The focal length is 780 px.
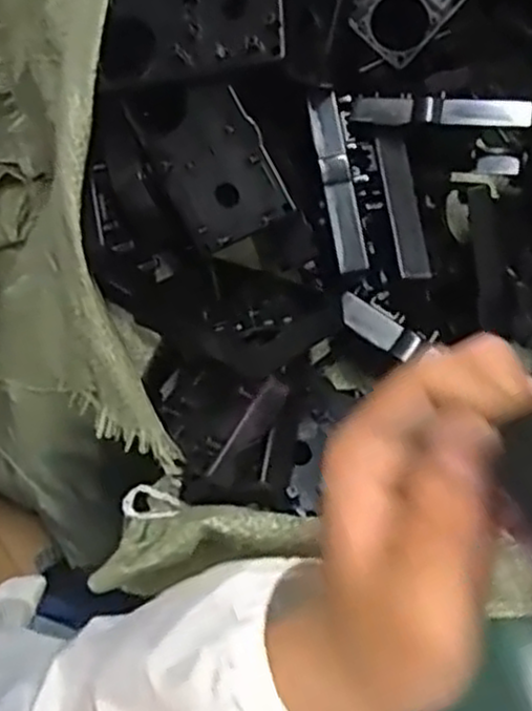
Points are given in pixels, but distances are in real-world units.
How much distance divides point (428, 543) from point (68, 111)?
25.8 centimetres

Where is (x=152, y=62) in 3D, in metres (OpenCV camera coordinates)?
(-0.054, -0.140, 0.356)

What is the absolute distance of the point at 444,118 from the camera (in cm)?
39.9

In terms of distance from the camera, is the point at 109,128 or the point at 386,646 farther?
the point at 109,128

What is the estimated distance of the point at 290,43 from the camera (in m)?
0.343

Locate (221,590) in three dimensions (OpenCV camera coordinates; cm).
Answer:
(-1.7, 9.0, 32.7)

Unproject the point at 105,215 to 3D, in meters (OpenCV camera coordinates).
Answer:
(-0.080, -0.070, 0.383)

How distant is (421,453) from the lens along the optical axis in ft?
0.799

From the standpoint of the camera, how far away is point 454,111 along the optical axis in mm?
399

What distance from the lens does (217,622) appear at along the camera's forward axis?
325mm

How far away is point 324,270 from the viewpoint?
39.8cm

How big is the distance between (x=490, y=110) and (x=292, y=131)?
10.6 cm

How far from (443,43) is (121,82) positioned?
24.3 cm

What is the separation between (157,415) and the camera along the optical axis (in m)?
0.411

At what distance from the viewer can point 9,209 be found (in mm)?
849

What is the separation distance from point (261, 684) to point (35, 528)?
735mm

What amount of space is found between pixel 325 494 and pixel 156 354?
0.216 meters

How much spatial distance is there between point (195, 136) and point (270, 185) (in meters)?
0.044

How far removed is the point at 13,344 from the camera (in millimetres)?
833
